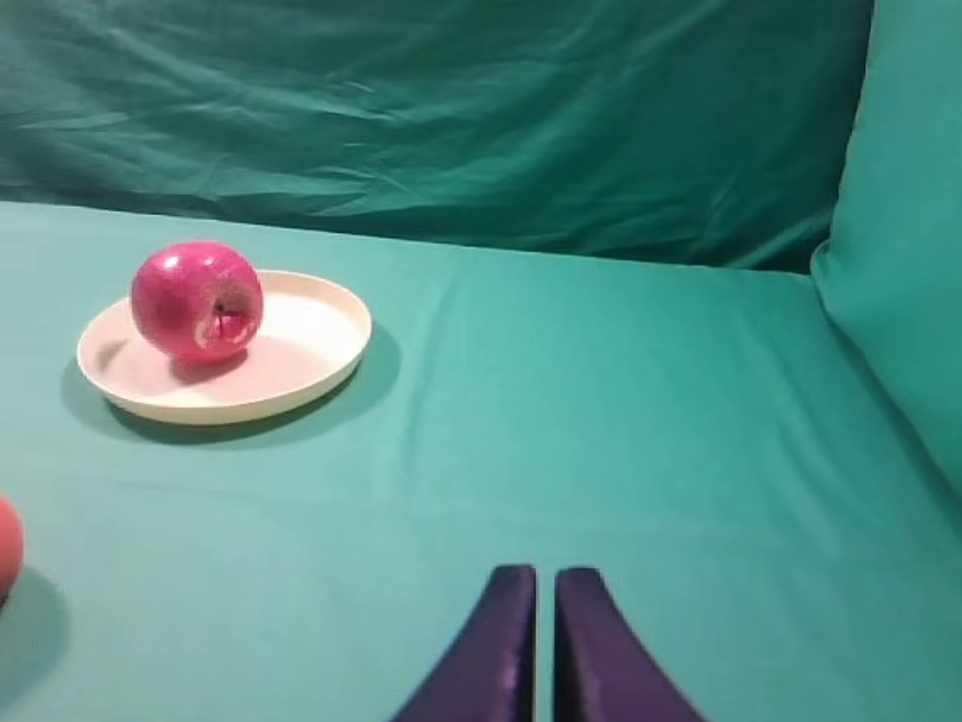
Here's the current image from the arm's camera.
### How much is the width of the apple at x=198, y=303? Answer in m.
0.081 metres

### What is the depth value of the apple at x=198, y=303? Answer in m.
0.521 metres

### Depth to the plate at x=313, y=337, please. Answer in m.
0.604 metres

